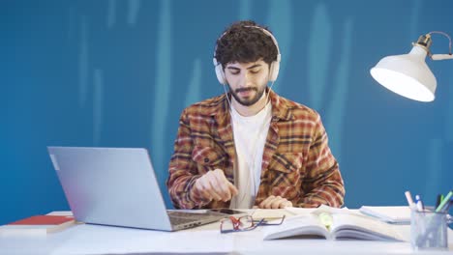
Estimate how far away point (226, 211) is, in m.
3.243
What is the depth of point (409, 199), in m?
2.701
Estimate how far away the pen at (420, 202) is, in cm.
261.4
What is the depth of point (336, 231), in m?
2.683
